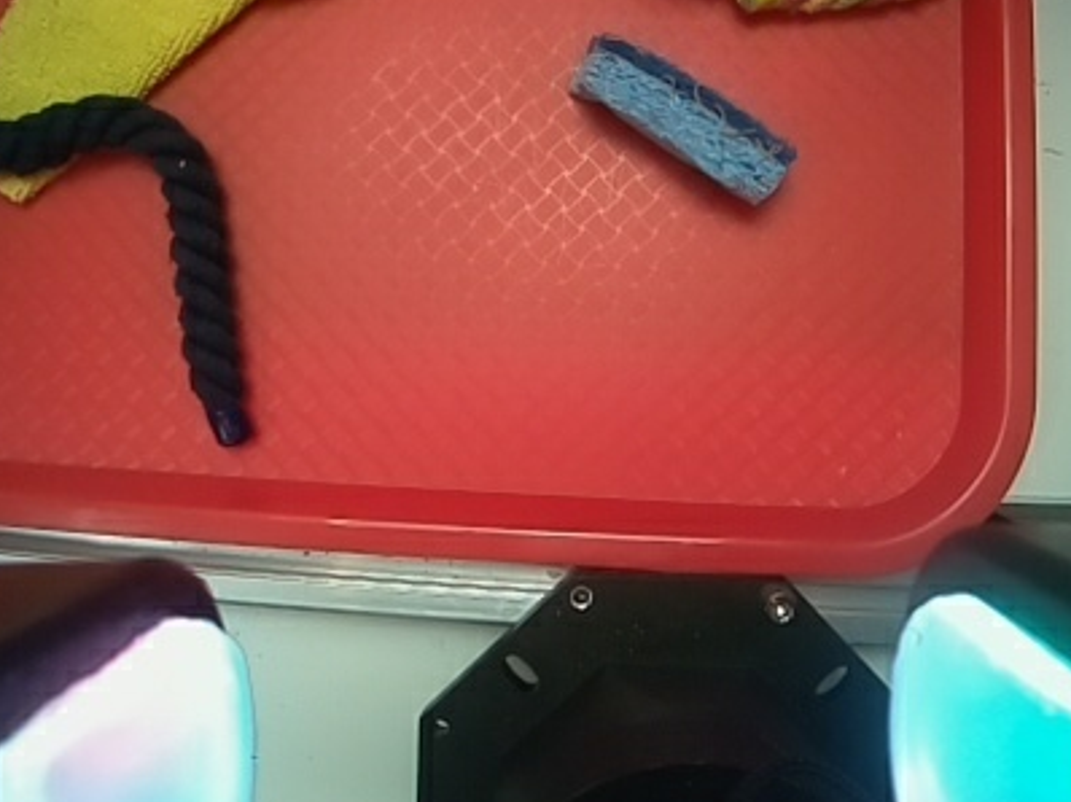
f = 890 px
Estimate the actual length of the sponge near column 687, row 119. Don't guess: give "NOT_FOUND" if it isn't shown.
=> 7.2 cm
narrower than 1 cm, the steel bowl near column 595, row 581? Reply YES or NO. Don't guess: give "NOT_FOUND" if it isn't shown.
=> NOT_FOUND
